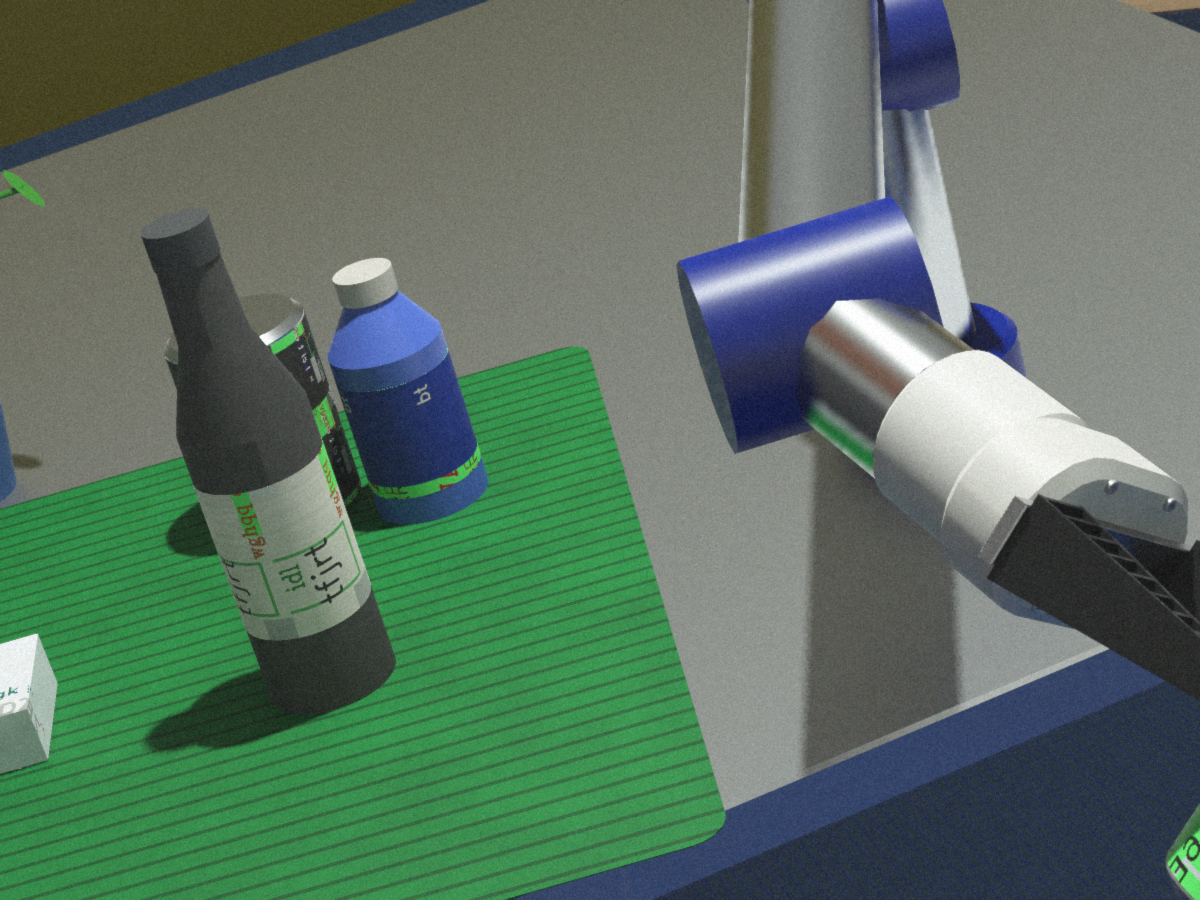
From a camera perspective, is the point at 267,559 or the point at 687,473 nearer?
the point at 267,559

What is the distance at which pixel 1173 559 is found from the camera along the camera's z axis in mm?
870

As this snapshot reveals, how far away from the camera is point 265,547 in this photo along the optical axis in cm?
117.5

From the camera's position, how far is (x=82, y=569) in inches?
55.62

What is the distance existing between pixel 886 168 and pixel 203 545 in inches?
16.27

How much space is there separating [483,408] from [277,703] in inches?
11.40

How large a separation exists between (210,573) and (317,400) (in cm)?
10.4

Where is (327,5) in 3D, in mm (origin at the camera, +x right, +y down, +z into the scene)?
(-489, -798, 4830)

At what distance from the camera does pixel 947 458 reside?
868 mm

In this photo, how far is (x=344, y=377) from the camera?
1.332 m

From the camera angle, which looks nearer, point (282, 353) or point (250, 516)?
point (250, 516)

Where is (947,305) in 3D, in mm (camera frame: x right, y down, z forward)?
(166, -69, 1284)

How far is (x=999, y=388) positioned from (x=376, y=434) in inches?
20.57

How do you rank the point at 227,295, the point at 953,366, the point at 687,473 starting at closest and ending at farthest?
1. the point at 953,366
2. the point at 227,295
3. the point at 687,473

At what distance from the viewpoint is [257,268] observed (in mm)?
1756

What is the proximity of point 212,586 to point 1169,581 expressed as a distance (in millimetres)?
613

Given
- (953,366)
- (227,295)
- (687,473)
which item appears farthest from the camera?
(687,473)

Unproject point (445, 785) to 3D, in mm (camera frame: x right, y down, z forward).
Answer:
(-65, 141, 1131)

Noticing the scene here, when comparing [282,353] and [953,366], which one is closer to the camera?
[953,366]

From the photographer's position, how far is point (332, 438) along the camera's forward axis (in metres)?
1.377

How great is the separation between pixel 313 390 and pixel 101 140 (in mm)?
812

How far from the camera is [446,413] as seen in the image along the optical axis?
4.406 feet

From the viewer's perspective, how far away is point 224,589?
1349 mm
